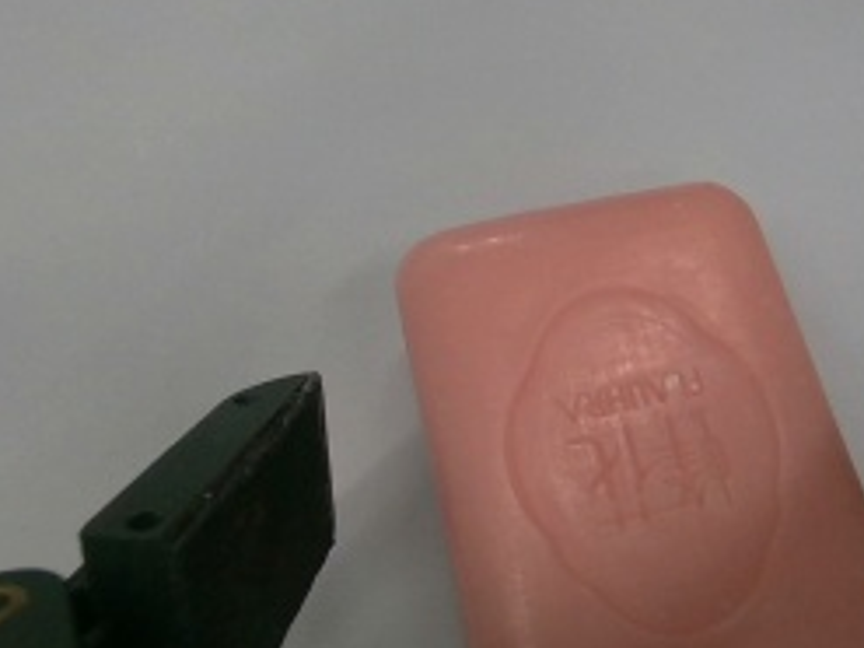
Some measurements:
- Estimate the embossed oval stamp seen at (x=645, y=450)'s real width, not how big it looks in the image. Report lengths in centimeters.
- 3.5 centimeters
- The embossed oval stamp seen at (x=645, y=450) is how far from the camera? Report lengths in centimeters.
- 9.1 centimeters.
